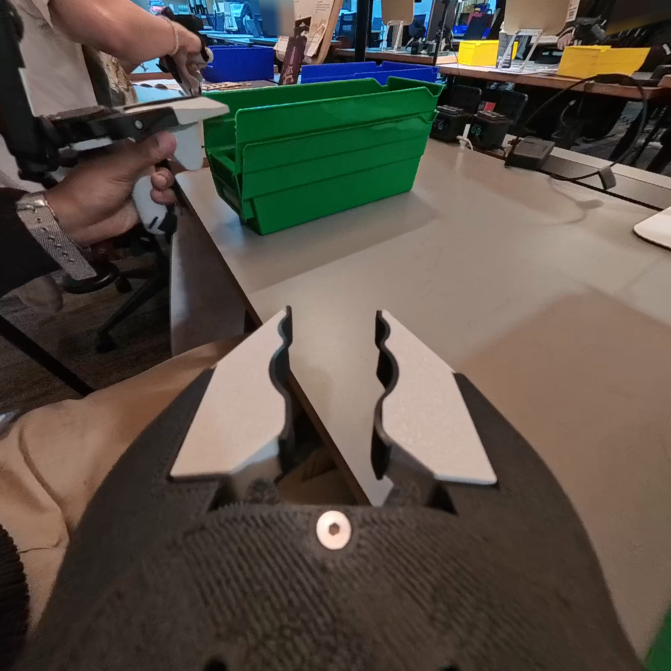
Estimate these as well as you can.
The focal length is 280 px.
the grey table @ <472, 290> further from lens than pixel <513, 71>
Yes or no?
No

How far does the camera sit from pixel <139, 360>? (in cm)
About 112.7 centimeters

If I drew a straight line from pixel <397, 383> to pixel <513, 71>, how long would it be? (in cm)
About 224.5 centimeters

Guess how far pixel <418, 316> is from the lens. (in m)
About 0.263 meters

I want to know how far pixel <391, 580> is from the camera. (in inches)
About 1.7 inches

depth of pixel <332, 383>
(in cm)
About 21.3 centimeters

